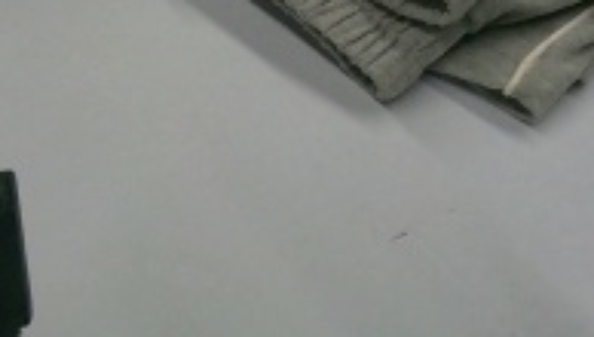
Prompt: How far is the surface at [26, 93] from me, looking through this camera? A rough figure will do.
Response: 0.24 metres.

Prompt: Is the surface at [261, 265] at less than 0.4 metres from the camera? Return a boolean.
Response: True

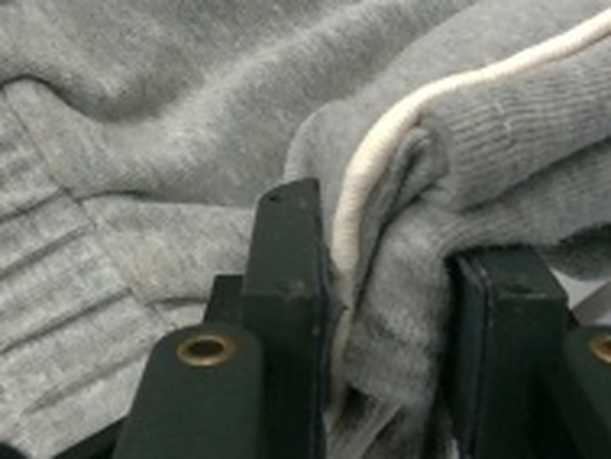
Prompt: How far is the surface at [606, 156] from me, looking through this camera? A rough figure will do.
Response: 0.08 metres.

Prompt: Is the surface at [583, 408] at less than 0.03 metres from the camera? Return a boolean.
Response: False

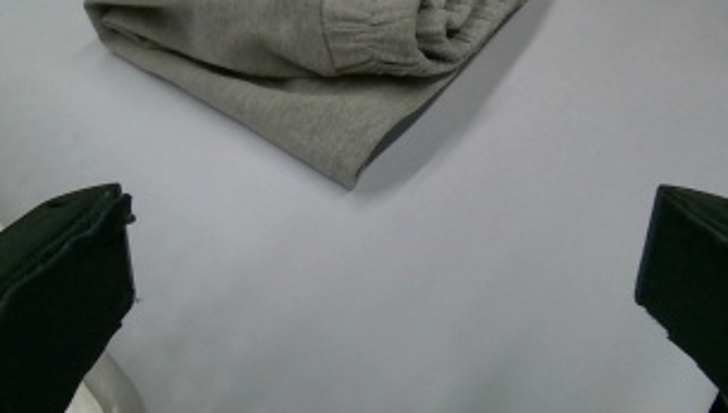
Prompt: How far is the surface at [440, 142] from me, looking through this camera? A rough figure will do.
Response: 0.23 metres.

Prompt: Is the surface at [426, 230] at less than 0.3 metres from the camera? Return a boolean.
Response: True

